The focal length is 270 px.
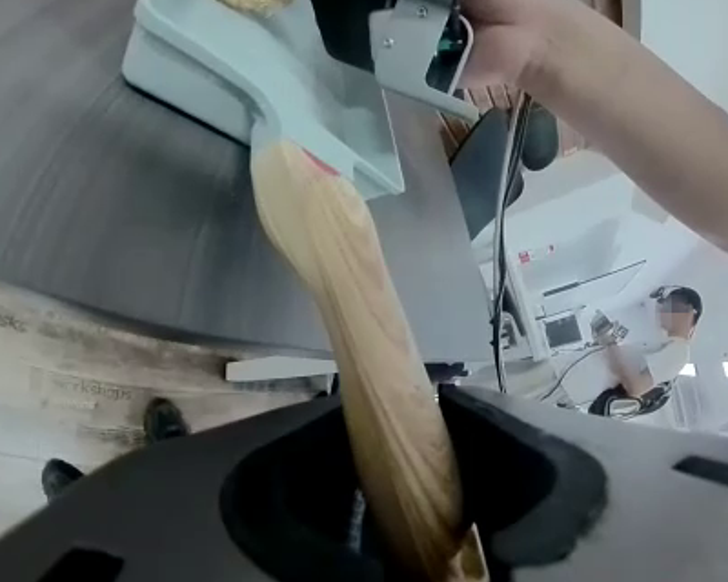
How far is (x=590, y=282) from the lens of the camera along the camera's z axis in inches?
66.55

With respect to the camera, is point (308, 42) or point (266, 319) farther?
point (308, 42)

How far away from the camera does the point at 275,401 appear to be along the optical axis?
865mm

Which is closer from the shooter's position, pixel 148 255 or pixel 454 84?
pixel 148 255

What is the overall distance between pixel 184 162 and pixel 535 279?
193.8 cm

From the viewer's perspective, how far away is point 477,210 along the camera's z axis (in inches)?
36.59

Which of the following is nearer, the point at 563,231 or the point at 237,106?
the point at 237,106

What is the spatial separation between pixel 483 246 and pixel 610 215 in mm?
721

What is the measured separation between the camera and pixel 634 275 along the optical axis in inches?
64.98

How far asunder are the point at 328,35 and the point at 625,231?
1857 millimetres

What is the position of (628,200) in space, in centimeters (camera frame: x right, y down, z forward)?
(127.6, -41.0, 92.3)

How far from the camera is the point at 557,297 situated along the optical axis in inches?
73.20

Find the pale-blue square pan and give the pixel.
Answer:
(237, 100)

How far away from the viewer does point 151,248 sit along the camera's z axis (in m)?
0.074

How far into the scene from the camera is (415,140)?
396 millimetres

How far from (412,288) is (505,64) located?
173 millimetres

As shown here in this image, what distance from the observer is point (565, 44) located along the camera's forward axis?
0.253 feet

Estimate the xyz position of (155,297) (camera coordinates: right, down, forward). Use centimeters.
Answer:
(-6.1, 0.3, 7.3)
